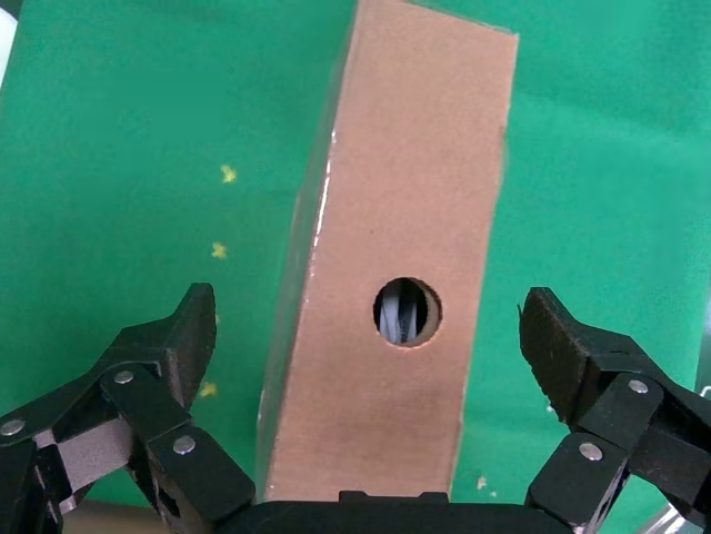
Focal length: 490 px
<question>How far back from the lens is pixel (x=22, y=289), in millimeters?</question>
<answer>323 millimeters</answer>
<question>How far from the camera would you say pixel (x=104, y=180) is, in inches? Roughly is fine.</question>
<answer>13 inches</answer>
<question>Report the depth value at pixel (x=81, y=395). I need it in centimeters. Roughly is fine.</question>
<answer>10 centimeters</answer>
